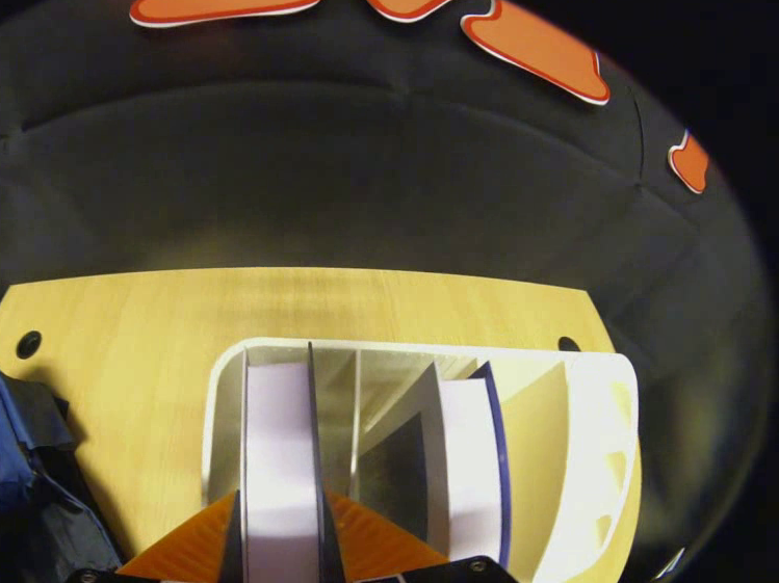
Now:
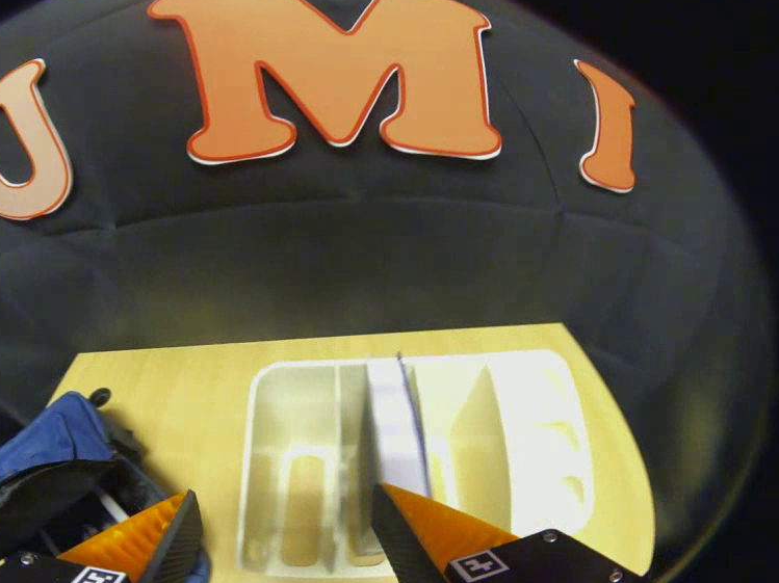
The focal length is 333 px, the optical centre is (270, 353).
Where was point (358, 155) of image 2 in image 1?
[420, 39]
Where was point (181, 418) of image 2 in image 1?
[126, 376]
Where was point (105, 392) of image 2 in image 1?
[35, 336]
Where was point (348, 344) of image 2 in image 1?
[346, 281]
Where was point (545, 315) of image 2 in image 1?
[575, 280]
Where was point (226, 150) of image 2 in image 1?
[194, 8]
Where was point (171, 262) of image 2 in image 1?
[105, 168]
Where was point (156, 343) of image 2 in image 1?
[97, 272]
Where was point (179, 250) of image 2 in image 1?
[116, 151]
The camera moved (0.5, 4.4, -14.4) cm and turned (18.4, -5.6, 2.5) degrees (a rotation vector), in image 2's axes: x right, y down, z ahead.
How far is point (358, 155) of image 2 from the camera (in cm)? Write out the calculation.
Same point in image 1: (420, 39)
Lens distortion: too large to triangulate
Estimated depth ≈ 30.0 cm
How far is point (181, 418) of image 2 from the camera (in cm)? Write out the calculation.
Same point in image 1: (126, 376)
Lens distortion: too large to triangulate
Estimated depth ≈ 51.8 cm
